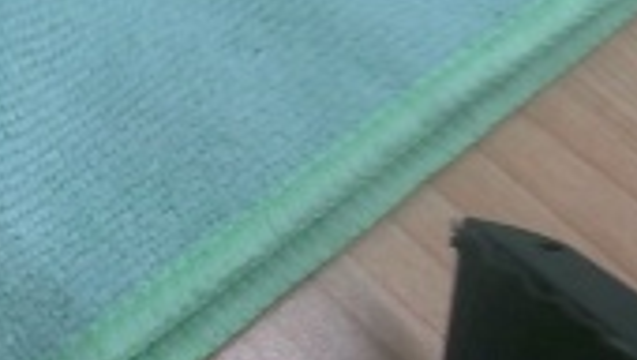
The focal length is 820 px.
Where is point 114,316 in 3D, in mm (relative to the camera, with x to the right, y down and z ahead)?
(-24, 16, 94)

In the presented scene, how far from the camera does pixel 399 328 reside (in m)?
0.121

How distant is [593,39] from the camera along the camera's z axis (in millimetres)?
153

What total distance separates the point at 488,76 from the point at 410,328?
0.044m

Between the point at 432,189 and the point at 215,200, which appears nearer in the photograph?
the point at 215,200

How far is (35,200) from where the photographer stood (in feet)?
0.321

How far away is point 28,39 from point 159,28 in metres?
0.020

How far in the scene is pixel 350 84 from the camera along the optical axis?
123 mm

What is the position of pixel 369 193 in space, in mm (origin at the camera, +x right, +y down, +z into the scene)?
(7, 2, 121)

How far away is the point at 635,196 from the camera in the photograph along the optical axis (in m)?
0.140

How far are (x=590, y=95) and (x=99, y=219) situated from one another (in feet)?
0.287

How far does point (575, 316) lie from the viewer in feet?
0.255

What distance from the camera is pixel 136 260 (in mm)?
99

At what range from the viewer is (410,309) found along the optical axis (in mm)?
123

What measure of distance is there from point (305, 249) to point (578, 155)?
0.049 m

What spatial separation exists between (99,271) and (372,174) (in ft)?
0.139

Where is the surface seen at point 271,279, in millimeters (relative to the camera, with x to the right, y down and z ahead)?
(-7, 14, 118)

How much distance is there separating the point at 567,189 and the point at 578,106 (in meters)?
0.016

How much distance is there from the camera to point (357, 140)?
0.116 meters

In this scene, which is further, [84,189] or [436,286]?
[436,286]
